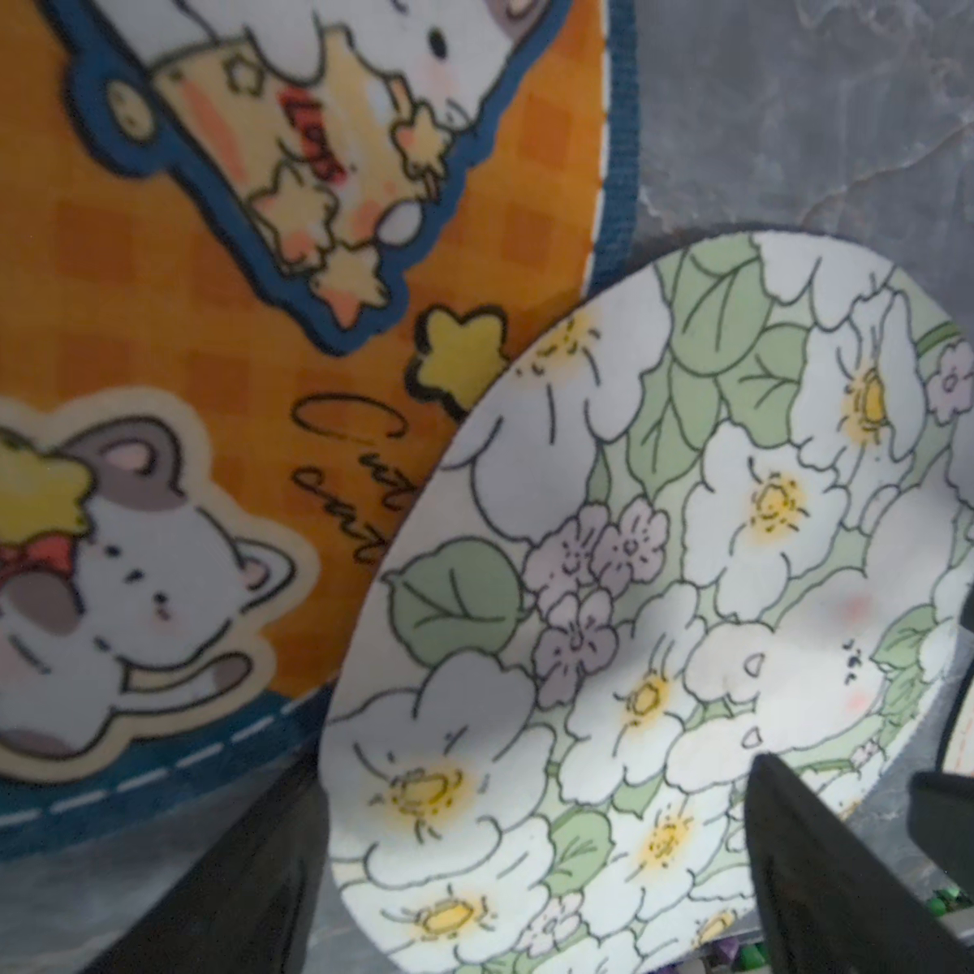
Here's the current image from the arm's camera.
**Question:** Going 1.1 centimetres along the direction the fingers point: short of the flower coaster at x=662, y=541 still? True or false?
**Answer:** true

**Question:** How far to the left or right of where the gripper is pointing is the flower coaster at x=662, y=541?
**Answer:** 2.8 centimetres right

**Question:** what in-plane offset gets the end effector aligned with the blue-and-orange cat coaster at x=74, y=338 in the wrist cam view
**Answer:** 5.2 centimetres left, 7.3 centimetres up

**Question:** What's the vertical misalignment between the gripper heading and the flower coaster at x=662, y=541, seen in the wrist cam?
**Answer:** 3.1 centimetres up

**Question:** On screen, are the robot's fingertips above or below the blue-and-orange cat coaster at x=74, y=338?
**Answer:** below

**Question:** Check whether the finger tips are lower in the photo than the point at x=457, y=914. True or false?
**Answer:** false

